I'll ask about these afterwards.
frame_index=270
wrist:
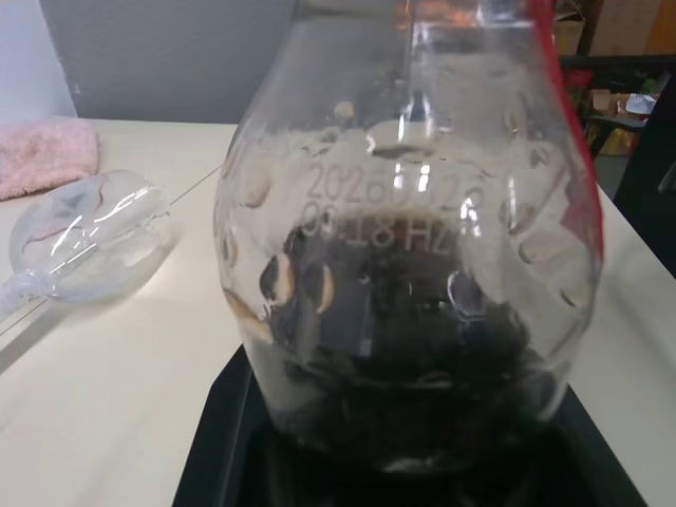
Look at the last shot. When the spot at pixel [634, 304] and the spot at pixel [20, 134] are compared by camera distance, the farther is the spot at pixel [20, 134].
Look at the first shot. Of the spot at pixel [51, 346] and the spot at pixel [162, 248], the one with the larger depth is the spot at pixel [162, 248].
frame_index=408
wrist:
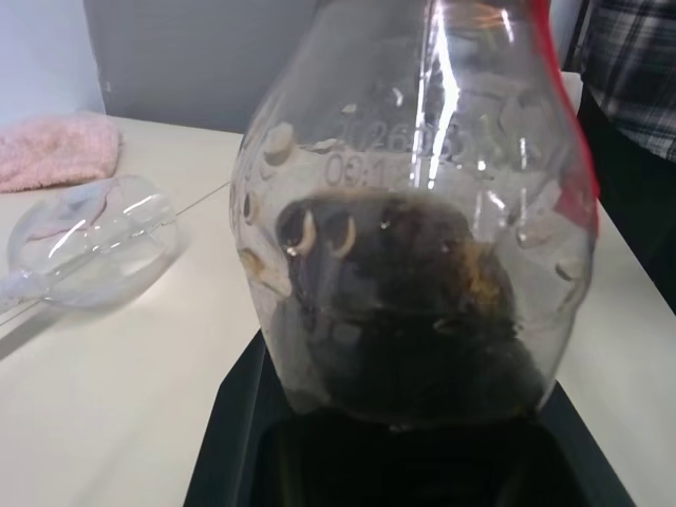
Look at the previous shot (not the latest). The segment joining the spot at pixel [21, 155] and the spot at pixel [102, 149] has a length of 86 millimeters.
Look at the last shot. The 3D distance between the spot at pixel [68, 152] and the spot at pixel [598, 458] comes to 559 millimeters.
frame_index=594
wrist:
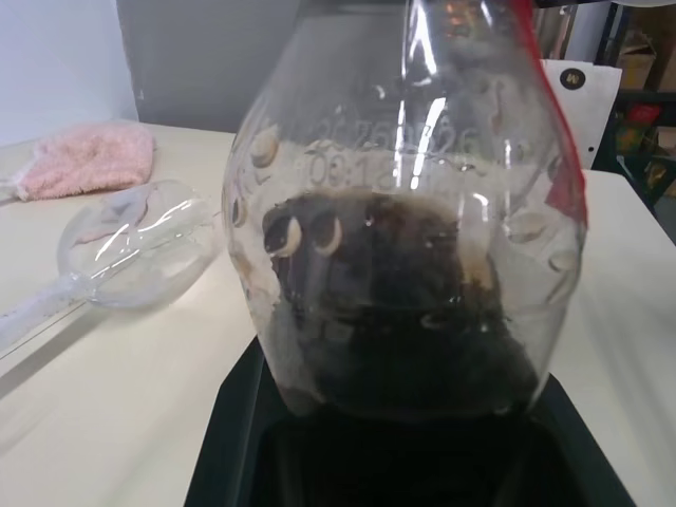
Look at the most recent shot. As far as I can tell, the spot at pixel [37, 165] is 483 millimeters from the camera.
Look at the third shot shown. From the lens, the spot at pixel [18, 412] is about 208 millimeters away.
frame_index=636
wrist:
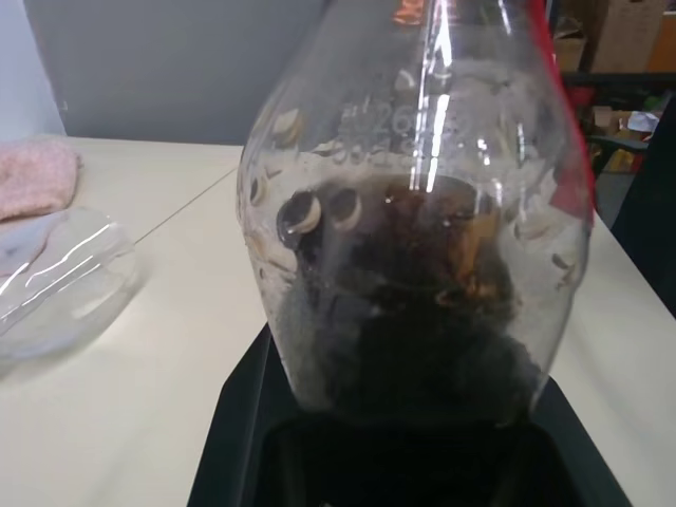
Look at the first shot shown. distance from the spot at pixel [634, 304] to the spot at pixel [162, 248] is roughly 335 millimeters
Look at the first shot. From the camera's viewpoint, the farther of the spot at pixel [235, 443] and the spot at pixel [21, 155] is the spot at pixel [21, 155].
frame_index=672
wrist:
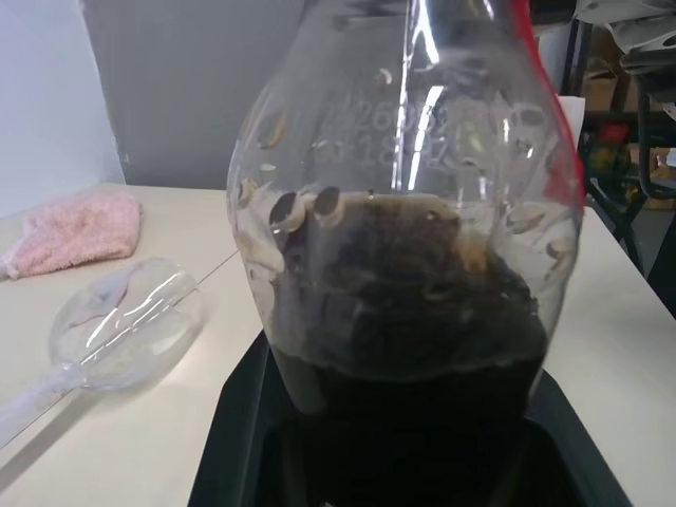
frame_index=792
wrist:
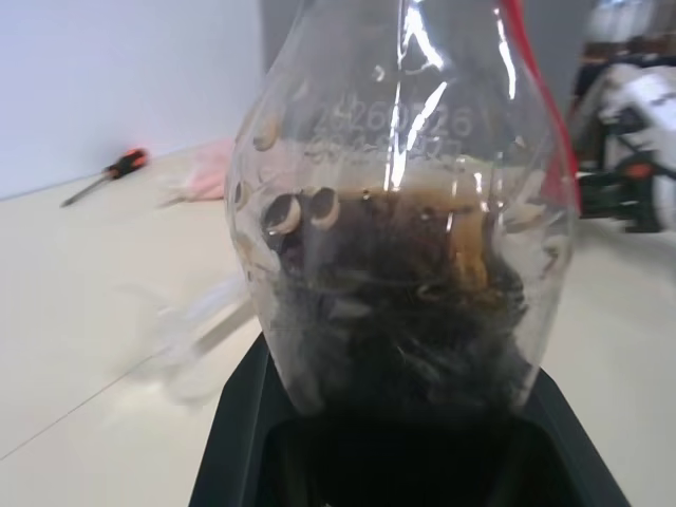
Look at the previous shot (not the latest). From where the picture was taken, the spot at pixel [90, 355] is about 277 millimeters away.
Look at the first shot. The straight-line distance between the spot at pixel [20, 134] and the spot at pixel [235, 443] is 639 millimeters.
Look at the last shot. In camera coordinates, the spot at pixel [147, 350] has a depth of 278 millimeters.
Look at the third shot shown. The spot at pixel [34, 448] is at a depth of 191 millimeters.
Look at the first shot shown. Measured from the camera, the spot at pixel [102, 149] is 530 millimeters away.
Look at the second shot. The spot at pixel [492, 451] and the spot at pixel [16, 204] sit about 476 millimeters from each other.
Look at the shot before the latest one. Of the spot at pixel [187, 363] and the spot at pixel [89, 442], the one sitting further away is the spot at pixel [187, 363].
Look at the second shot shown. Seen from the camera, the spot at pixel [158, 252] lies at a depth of 306 millimeters.
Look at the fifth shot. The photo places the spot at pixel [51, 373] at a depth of 265 millimeters.
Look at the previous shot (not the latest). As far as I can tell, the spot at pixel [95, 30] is 722 millimeters from the camera.
